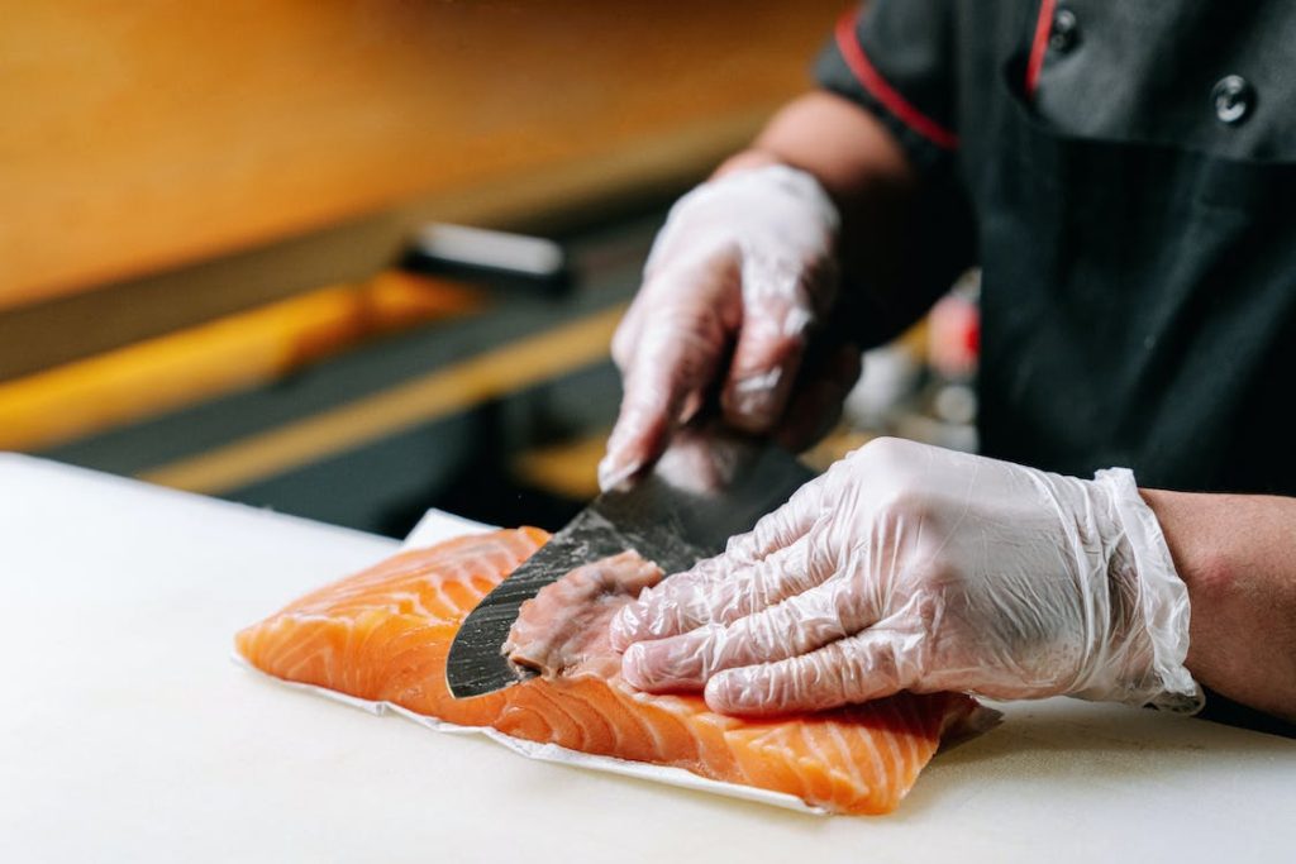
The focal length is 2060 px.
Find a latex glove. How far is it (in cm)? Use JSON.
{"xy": [923, 595], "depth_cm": 62.5}
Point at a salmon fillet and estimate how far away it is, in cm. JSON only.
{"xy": [584, 710], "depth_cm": 65.2}
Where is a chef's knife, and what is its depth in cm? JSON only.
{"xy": [638, 523], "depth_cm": 72.9}
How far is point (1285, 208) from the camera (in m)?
0.76
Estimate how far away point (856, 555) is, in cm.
63.4
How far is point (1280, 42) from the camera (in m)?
0.75
